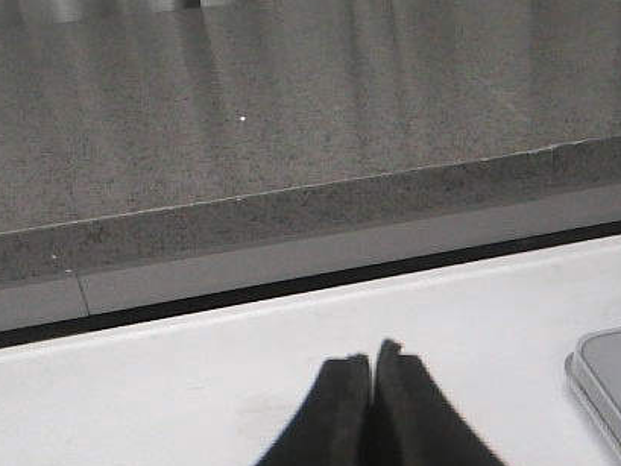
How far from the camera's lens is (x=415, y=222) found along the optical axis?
0.590m

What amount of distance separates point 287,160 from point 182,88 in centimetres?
22.7

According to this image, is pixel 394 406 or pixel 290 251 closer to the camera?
pixel 394 406

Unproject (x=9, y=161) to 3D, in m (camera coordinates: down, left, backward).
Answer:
(-0.059, 0.248, -0.644)

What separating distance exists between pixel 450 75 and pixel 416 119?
0.382 feet

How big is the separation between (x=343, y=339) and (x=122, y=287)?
172mm

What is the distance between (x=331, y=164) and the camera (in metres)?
0.578

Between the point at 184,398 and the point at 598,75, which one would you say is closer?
the point at 184,398

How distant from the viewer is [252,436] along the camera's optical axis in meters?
0.471

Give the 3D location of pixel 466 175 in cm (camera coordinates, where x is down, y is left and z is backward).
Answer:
(-4.4, -12.0, -56.4)

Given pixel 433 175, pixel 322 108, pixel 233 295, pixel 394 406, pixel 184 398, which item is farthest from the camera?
pixel 322 108

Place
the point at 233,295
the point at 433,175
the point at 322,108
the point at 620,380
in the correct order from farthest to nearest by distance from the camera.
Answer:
the point at 322,108 > the point at 233,295 > the point at 433,175 > the point at 620,380

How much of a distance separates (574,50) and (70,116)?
0.508 meters

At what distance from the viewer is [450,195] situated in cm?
57.0

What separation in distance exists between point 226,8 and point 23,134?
17.99 inches

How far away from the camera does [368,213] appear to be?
0.568 meters

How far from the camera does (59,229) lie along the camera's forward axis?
1.763 ft

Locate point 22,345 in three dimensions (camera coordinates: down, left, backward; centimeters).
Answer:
(8.4, 21.5, -58.1)

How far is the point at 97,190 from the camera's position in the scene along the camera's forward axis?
0.576 m

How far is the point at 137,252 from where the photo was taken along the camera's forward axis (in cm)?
55.6

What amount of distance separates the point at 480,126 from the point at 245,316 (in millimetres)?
248

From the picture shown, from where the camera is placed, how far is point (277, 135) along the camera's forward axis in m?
0.637
